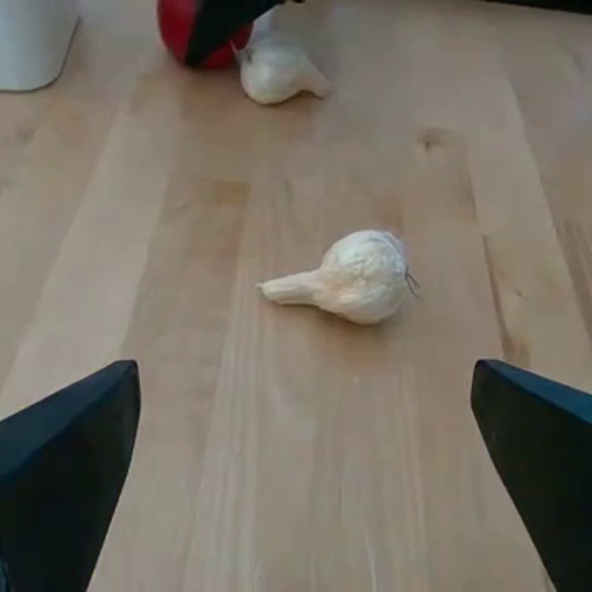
For the fingertips to be even with the garlic bulb, the arm must advance 5 in.
For alignment with the garlic bulb, the direction of travel is right.
